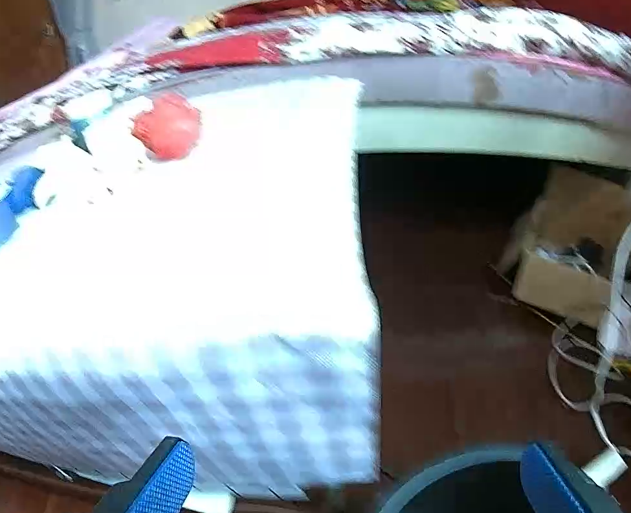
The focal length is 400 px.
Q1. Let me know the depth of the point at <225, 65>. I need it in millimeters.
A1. About 674 mm.

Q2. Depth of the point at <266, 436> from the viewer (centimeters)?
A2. I'd estimate 25.5 cm.

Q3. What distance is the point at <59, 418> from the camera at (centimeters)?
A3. Roughly 26.2 cm from the viewpoint.

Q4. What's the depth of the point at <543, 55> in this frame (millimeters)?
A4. I'd estimate 616 mm.

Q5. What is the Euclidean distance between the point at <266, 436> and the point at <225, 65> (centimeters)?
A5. About 65.6 cm apart.

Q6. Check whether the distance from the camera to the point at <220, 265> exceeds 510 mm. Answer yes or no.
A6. no

